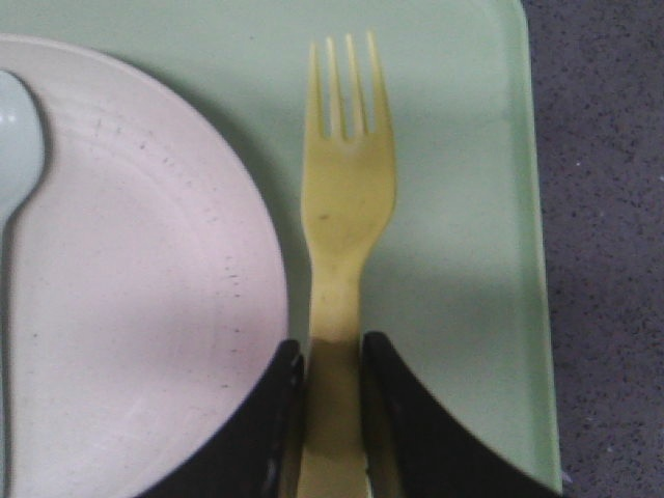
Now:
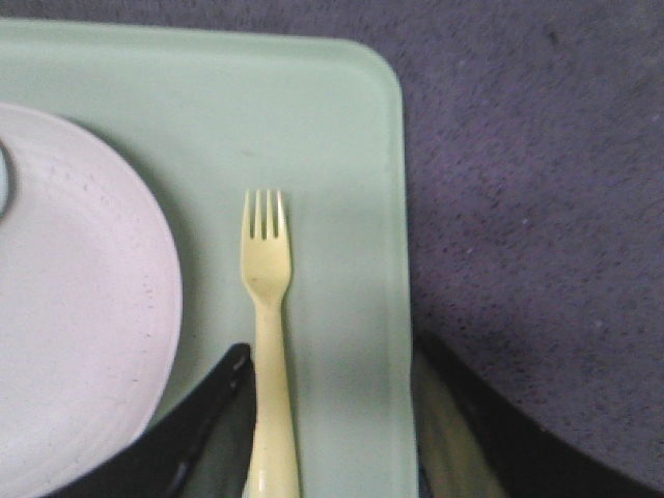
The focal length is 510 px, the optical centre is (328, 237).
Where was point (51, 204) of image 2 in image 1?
[100, 168]
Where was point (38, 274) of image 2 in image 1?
[93, 257]
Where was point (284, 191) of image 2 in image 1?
hidden
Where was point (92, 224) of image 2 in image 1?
[154, 193]
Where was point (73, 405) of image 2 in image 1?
[150, 418]
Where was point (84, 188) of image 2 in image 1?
[141, 147]
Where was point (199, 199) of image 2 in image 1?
[281, 160]
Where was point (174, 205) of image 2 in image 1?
[251, 168]
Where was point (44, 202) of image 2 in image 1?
[90, 166]
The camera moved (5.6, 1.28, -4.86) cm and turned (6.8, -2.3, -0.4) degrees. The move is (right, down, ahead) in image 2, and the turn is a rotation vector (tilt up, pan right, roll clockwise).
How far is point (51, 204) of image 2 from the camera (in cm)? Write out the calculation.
Match in image 1: (100, 168)
Lens distortion: small
With the camera's turn undone = (100, 168) rotated by (-6.8, 2.3, 0.4) degrees = (126, 228)
Disparity in x = 126 - 51 = 75 px
Pixels from centre = 126 - 328 = -202 px
Depth = (focal length * move right - pixels from centre * move ahead) / disparity = (510 * 5.6 - (-202) * (-4.86)) / 75 = (2856 - 981.72) / 75 = 1874.28 / 75 = 25.0 cm
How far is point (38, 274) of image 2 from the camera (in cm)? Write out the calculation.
Match in image 1: (93, 257)
Lens distortion: small
With the camera's turn undone = (93, 257) rotated by (-6.8, 2.3, 0.4) degrees = (115, 316)
Disparity in x = 115 - 38 = 77 px
Pixels from centre = 115 - 328 = -213 px
Depth = (focal length * move right - pixels from centre * move ahead) / disparity = (510 * 5.6 - (-213) * (-4.86)) / 77 = (2856 - 1035.18) / 77 = 1820.82 / 77 = 23.6 cm
